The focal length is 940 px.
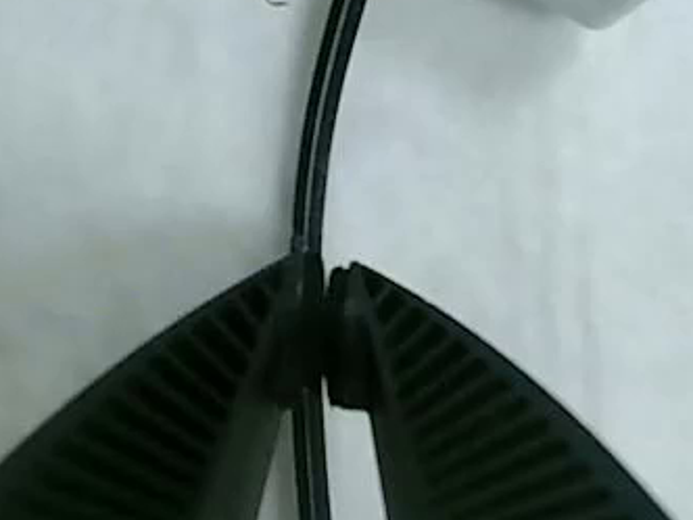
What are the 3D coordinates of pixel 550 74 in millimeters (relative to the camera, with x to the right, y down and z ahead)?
(30, -28, 138)

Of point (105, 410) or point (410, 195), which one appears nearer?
point (105, 410)

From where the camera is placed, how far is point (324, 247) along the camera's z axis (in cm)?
13.5

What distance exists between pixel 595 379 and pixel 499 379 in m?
0.044

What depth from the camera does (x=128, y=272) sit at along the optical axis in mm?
132

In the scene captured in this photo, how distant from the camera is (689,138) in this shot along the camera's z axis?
14.1cm

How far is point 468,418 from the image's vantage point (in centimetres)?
9.8

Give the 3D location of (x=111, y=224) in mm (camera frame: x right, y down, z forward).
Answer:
(-32, -5, 132)

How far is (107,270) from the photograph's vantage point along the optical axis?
0.433 feet

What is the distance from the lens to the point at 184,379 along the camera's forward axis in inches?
4.12

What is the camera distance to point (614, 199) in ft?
0.460

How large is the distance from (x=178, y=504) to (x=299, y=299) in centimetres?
3.7

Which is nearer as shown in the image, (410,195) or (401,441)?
(401,441)

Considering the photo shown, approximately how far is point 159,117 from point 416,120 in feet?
0.120

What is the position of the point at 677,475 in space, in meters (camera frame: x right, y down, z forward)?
(0.050, 0.032, 0.145)

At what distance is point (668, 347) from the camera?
14.3cm

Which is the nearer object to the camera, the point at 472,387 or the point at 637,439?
the point at 472,387

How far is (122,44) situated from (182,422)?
0.057 meters

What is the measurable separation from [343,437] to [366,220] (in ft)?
0.102

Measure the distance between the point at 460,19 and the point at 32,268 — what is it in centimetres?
7.0

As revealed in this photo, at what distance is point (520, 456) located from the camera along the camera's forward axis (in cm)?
9.3
